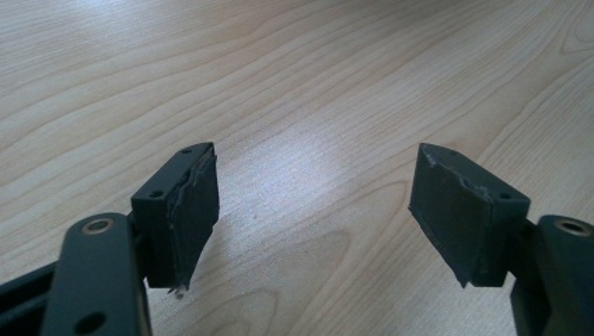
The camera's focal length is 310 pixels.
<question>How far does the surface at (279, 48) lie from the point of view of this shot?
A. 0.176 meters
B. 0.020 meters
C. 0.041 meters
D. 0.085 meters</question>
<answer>A.</answer>
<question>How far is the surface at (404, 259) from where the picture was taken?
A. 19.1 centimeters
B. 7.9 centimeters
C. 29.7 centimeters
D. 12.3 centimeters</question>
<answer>D.</answer>
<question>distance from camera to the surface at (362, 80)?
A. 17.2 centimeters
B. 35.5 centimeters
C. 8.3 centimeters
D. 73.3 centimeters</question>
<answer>A.</answer>
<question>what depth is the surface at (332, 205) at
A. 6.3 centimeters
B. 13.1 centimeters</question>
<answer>B.</answer>
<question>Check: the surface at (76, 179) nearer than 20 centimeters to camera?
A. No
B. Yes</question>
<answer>B.</answer>
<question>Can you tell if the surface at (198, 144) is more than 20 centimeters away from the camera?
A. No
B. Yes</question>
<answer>A.</answer>
